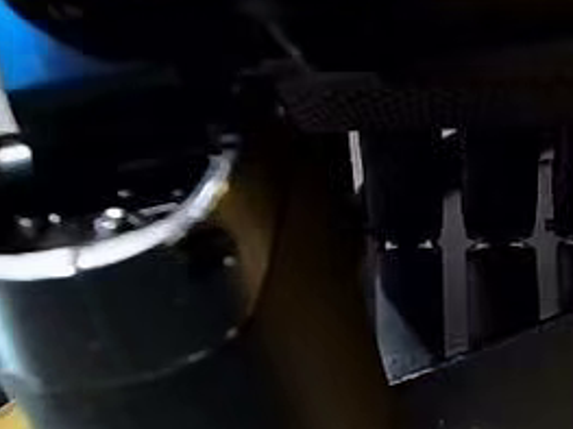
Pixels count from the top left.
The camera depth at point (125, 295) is 2.0 inches.
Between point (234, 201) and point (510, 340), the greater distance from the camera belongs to point (510, 340).
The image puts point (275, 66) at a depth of 2.3 inches.
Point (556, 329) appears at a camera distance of 3.0 inches.
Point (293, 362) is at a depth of 2.2 inches.
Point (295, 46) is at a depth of 2.2 inches.
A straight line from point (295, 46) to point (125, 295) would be 0.9 inches long.
